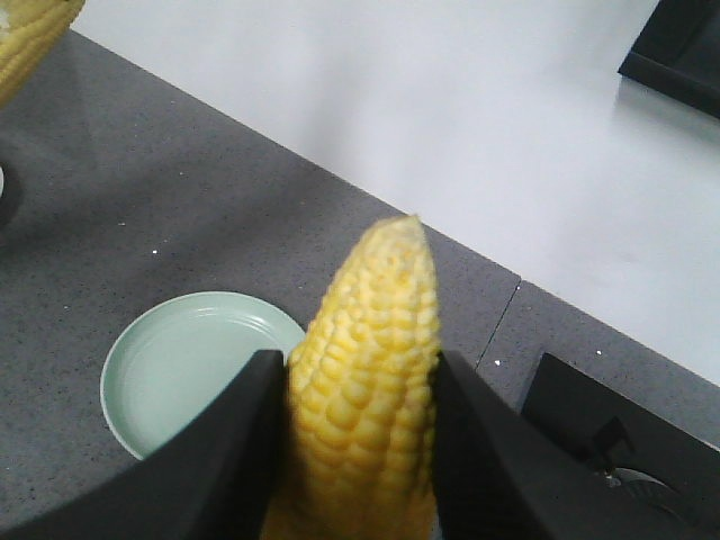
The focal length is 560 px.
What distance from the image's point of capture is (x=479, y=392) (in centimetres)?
9.7

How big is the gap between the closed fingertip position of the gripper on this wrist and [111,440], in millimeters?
446

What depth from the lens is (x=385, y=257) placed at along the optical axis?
115 millimetres

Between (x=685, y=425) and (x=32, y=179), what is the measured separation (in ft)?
2.70

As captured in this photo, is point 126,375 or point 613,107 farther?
point 613,107

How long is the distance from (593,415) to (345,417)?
59.0 cm

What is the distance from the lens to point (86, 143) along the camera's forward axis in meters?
0.74

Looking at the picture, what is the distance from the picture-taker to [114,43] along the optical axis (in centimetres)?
89.7

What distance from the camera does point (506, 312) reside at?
70.4 cm

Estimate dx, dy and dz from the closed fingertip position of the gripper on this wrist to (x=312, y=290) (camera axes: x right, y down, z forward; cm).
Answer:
(-5.8, 1.7, 53.3)

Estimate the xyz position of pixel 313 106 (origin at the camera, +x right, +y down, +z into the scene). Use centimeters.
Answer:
(-6.7, -20.2, 77.4)

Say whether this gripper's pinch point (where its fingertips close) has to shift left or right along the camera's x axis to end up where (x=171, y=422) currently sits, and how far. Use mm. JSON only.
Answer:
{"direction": "left", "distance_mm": 171}

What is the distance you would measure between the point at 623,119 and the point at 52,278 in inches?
24.45

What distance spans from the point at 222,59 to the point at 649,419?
72.5cm

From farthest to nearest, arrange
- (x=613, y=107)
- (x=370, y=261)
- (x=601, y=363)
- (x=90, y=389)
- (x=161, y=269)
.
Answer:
1. (x=601, y=363)
2. (x=161, y=269)
3. (x=613, y=107)
4. (x=90, y=389)
5. (x=370, y=261)

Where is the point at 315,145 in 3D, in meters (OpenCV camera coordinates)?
(-0.067, -0.154, 0.809)

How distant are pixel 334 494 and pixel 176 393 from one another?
456mm

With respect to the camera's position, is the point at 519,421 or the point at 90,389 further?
the point at 90,389

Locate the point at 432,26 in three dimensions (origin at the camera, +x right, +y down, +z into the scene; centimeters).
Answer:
(8.0, -25.4, 63.1)

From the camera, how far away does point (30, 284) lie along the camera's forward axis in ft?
1.89

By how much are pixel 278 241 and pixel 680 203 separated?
0.46 metres

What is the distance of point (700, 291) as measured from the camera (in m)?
0.65

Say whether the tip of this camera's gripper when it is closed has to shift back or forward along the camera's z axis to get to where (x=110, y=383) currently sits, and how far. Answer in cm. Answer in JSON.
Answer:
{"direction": "forward", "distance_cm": 37.9}

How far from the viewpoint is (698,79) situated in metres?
0.47

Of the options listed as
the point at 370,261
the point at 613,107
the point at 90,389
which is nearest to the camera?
the point at 370,261

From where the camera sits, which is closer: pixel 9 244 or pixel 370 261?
pixel 370 261

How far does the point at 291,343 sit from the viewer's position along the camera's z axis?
1.887 feet
